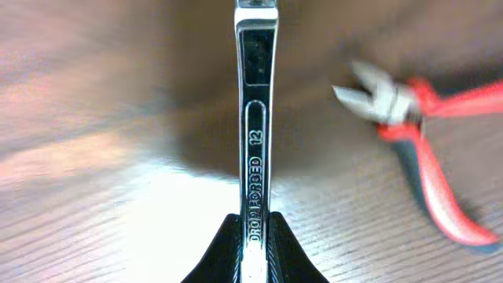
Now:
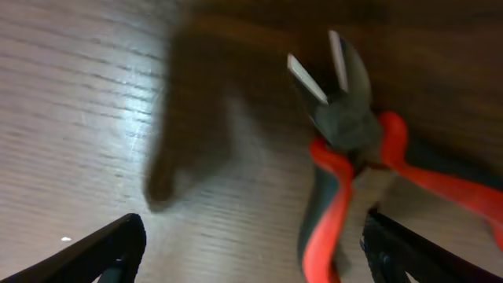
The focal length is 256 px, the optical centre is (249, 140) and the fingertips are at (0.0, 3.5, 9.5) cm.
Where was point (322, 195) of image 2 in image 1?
[408, 159]
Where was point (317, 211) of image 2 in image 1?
[413, 173]
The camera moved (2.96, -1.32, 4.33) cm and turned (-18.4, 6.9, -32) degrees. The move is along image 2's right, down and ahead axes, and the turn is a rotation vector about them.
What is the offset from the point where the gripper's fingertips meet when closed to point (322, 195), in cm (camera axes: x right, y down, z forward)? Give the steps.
Match in image 1: (408, 159)
Lens distortion: small
With the camera's turn undone = (408, 159) rotated by (18.4, -6.9, 32) degrees = (357, 149)
Parallax in y = 149 − 195 = -46 px
Pixels from centre = 149 − 140 = 9 px
Depth = (focal length × move down − pixels from centre × move ahead) ÷ parallax = (256 × (-1.32) − 9 × 4.33) ÷ (-46) = (-337.92 − 38.97) ÷ (-46) = -376.89 ÷ (-46) = 8.2 cm
Right of the camera = (x − centre x) × depth ÷ focal length = (322 − 249) × 8.2 ÷ 256 = 2.3 cm
Down from the camera = (y − centre y) × depth ÷ focal length = (195 − 140) × 8.2 ÷ 256 = 1.8 cm
From the fingertips = (right, down, depth) − fingertips = (2.3, 1.8, 8.2) − (0.0, 3.5, 9.5) = (2.3, -1.7, -1.3) cm
Between the fingers? no
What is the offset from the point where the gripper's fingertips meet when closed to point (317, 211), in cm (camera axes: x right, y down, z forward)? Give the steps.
Match in image 1: (413, 173)
Lens distortion: small
With the camera's turn undone = (413, 173) rotated by (18.4, -6.9, 32) degrees = (352, 162)
Parallax in y = 162 − 211 = -49 px
Pixels from centre = 162 − 140 = 22 px
Depth = (focal length × move down − pixels from centre × move ahead) ÷ parallax = (256 × (-1.32) − 22 × 4.33) ÷ (-49) = (-337.92 − 95.26) ÷ (-49) = -433.18 ÷ (-49) = 8.8 cm
Right of the camera = (x − centre x) × depth ÷ focal length = (317 − 249) × 8.8 ÷ 256 = 2.3 cm
Down from the camera = (y − centre y) × depth ÷ focal length = (211 − 140) × 8.8 ÷ 256 = 2.4 cm
From the fingertips = (right, down, depth) − fingertips = (2.3, 2.4, 8.8) − (0.0, 3.5, 9.5) = (2.3, -1.1, -0.7) cm
Between the fingers? maybe
